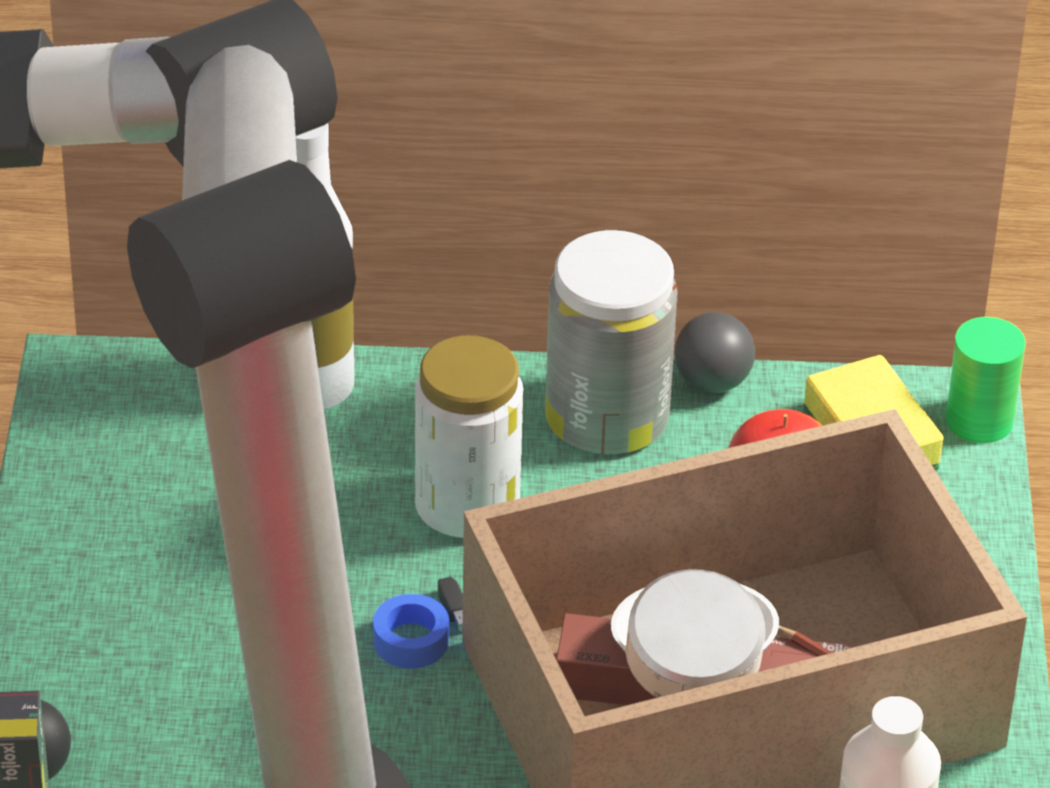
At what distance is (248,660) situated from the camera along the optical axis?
2.076 m

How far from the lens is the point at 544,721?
7.667ft

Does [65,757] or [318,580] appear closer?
[318,580]

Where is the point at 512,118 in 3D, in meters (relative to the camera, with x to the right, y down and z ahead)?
(-0.010, -0.210, 2.903)

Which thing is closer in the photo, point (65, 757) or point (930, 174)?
point (65, 757)

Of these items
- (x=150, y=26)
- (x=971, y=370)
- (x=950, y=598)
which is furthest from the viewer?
(x=150, y=26)

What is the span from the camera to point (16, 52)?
232.3 centimetres

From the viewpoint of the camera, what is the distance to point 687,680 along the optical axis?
2.327m

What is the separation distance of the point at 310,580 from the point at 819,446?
541 mm

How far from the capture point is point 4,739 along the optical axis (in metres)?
2.182

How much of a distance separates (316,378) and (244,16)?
368 millimetres

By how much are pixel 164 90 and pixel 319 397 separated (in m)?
0.346

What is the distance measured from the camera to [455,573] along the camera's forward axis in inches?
100.07

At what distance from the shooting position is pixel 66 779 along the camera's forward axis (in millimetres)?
2401

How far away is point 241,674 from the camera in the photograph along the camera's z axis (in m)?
2.470

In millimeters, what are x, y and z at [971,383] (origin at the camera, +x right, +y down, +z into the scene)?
(307, -8, 2612)

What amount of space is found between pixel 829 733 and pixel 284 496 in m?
0.507
